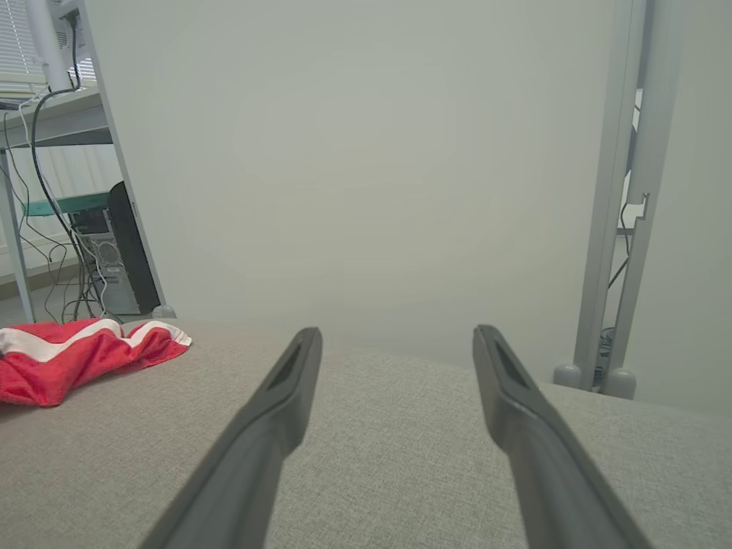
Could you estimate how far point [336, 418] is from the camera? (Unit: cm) 28.2
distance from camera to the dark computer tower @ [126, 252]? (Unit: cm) 138.7
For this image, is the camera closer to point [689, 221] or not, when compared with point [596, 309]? Yep.
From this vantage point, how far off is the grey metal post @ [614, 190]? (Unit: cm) 47.6
